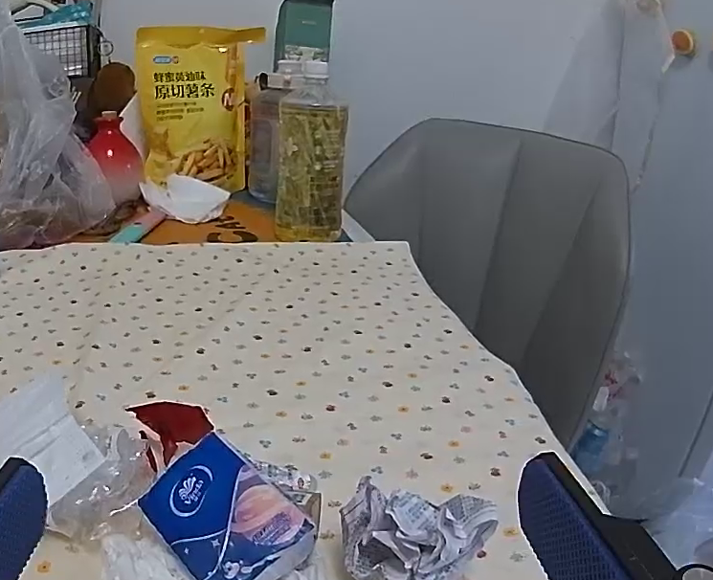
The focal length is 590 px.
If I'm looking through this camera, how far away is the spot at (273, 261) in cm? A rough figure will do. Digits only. 66
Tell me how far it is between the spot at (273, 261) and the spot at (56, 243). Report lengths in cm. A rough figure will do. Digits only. 28
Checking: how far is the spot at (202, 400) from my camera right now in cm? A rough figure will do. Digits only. 40
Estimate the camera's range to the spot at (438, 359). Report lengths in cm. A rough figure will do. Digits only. 50
